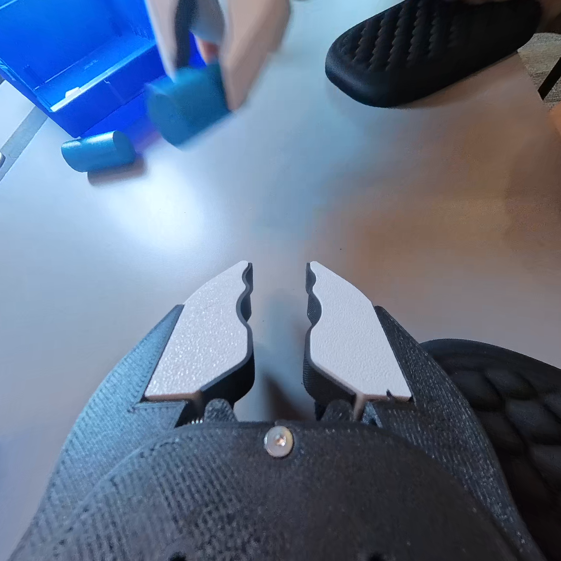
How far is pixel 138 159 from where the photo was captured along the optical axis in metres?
0.26

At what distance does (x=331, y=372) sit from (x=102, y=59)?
58.1 cm

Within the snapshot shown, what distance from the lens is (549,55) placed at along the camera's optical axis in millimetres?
1173

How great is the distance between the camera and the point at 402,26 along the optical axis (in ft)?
0.76

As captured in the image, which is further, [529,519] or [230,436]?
[529,519]

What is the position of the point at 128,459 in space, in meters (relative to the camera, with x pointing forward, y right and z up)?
(0.047, -0.030, -0.036)

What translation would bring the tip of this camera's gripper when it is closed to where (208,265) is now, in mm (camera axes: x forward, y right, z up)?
(38, -55, 3)

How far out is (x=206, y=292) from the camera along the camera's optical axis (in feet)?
0.33

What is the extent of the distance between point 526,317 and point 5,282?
39.5cm

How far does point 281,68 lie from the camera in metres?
0.28

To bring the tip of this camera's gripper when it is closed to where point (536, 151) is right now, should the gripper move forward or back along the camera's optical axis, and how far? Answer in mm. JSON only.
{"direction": "forward", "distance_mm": 25}

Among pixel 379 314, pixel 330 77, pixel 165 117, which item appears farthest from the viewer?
pixel 330 77

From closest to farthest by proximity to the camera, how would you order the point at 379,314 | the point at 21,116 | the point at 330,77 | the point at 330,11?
the point at 379,314
the point at 330,77
the point at 330,11
the point at 21,116

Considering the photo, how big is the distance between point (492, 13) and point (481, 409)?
335 millimetres

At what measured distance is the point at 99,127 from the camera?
257mm

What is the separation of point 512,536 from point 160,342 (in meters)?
0.09

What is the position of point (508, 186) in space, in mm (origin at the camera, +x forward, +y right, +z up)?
(163, 158, 65)

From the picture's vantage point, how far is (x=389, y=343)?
0.256 feet

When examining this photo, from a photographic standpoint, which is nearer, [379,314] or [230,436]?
[230,436]

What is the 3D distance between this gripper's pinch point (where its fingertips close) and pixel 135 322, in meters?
0.12

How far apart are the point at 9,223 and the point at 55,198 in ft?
0.18

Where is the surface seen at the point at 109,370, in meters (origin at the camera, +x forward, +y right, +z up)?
(0.162, -0.117, -0.062)

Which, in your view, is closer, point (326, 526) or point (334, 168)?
point (326, 526)

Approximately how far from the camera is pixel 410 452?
0.159 ft

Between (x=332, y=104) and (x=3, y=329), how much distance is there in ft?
1.16

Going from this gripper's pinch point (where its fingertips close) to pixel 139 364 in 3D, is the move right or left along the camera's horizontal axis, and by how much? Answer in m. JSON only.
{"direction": "left", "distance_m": 0.042}

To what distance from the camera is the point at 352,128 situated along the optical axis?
8.45 inches
